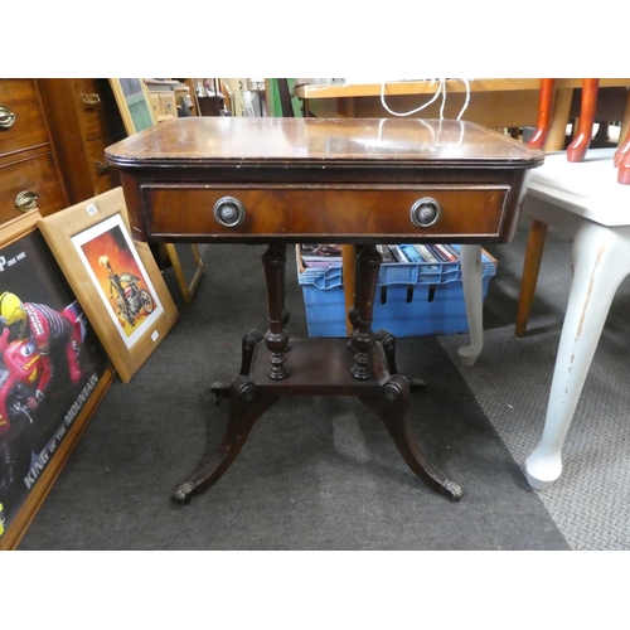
How far back from the lens is the wooden tabletop at (321,143)? Answer in a sentence. -> The scene depth at the wooden tabletop at (321,143) is 101 cm.
Could you tell me how long the blue storage box is in the real world? Answer in a sentence. -> Lengthwise, the blue storage box comes in at around 48 cm.
how big is the wooden tabletop at (321,143) lengthwise
Answer in a sentence. -> The length of the wooden tabletop at (321,143) is about 70 cm.
i need the depth for the blue storage box
Answer in a sentence. -> The distance from the camera to the blue storage box is 165 cm.
